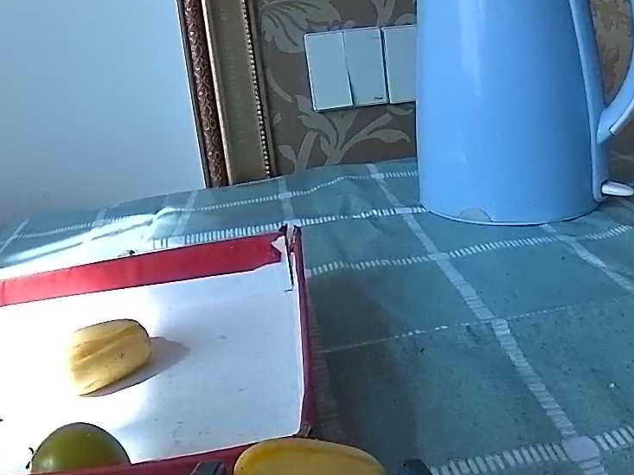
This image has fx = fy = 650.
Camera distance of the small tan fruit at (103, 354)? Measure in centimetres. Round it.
29 cm.

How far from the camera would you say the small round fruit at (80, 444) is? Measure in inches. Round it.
8 in.

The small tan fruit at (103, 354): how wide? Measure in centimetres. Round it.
3 cm.

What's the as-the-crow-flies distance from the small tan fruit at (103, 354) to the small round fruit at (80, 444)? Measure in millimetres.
90 mm.

